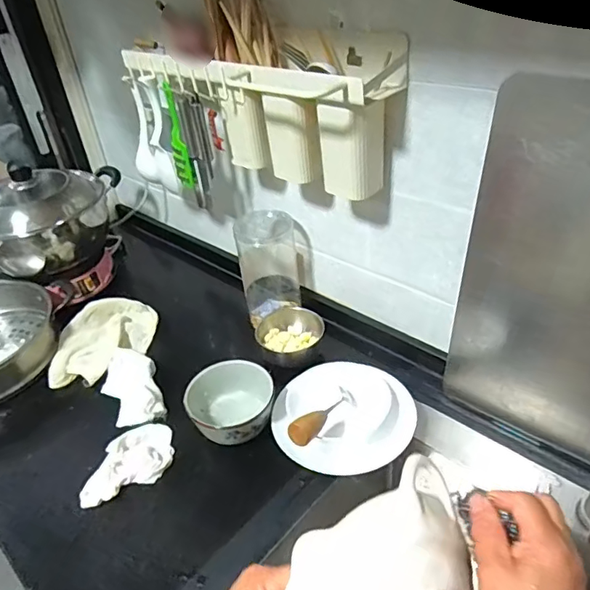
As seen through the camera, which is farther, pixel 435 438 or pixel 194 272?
pixel 194 272

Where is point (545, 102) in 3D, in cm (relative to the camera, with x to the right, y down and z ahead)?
(24.9, -19.2, 50.1)

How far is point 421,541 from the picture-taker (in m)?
0.321

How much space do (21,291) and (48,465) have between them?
397mm

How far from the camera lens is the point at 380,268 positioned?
0.780 metres

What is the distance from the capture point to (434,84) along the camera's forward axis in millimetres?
579

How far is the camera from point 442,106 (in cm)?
58.5

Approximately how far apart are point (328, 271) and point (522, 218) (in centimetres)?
36.6

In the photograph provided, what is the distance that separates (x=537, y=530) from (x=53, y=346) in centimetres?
78.9

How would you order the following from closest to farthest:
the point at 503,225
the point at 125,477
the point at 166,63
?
the point at 503,225 → the point at 125,477 → the point at 166,63

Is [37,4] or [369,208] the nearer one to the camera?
[369,208]

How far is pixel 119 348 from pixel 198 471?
26.1cm

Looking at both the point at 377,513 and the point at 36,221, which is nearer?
the point at 377,513

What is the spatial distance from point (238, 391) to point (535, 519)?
470 mm

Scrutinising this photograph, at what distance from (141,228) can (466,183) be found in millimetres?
773

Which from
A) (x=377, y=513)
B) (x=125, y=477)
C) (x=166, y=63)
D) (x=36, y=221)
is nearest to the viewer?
(x=377, y=513)

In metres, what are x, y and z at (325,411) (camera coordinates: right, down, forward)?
(0.040, 0.156, 0.671)

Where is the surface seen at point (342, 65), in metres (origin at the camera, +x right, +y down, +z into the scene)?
(0.060, -0.288, 0.631)

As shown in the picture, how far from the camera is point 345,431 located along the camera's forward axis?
69.5 centimetres

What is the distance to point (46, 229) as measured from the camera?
0.910 m

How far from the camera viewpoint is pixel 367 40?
2.000 ft

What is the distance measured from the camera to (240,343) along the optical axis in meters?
1.226

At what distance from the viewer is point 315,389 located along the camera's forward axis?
0.721 m
